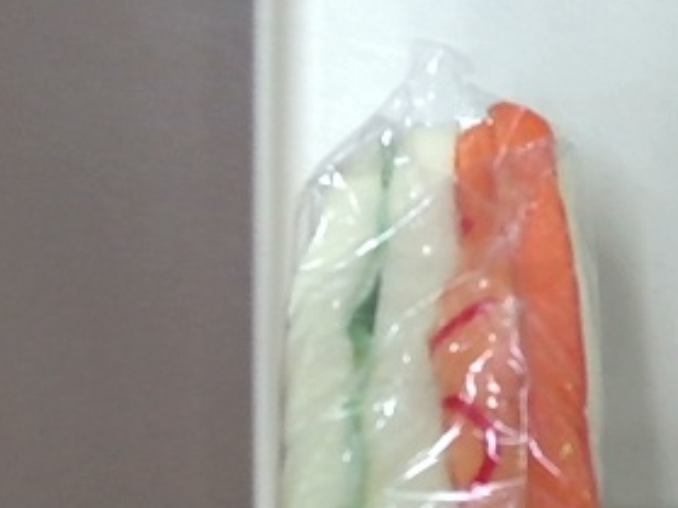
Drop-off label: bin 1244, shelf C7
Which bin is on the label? The label says bin 1244.
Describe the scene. A clear plastic package holds what look like long pale and orange pieces of food, with a thin green strip between the pale ones and some thin magenta strands over the orange. It rests on a white surface with a raised edge. To the left is a plain grey-brown area.
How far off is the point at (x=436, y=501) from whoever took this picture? About 12.3 centimetres.
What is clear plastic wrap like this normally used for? It is normally used to cover food and keep it fresh and clean.
